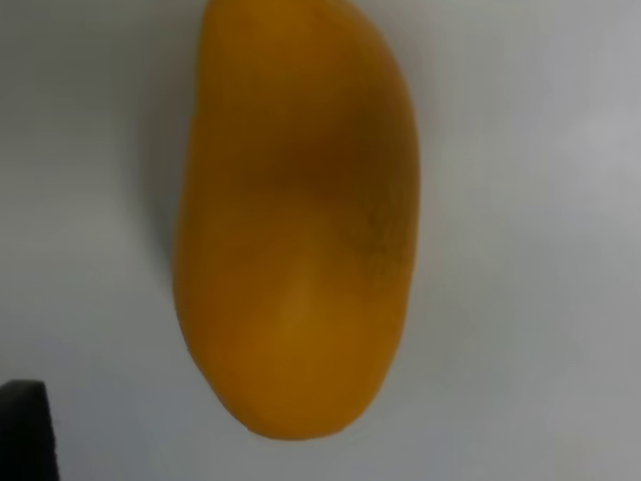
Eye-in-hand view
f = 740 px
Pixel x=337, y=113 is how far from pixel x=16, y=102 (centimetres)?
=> 10.0
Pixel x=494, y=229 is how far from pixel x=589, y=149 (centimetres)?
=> 3.3
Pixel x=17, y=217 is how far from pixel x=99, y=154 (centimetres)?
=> 3.2
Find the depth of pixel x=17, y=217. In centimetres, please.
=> 21.9
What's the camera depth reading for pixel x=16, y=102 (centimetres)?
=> 20.7
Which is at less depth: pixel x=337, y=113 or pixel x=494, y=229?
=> pixel x=337, y=113
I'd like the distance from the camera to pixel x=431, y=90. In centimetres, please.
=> 19.4
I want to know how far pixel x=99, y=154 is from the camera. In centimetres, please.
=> 21.2
